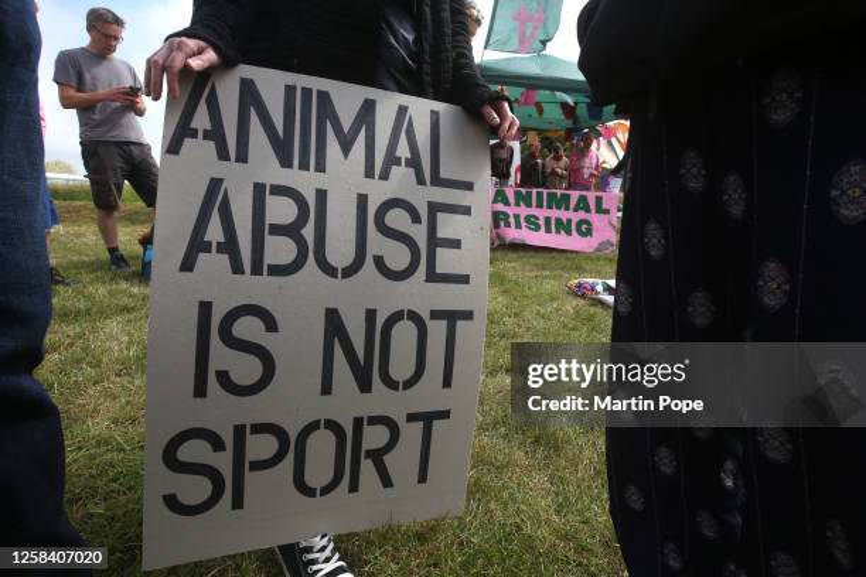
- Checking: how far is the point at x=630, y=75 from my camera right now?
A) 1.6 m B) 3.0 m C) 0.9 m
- A
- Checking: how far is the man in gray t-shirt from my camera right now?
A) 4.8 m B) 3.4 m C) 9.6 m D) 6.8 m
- A
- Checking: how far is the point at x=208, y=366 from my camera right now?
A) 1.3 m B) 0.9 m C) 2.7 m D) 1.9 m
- D
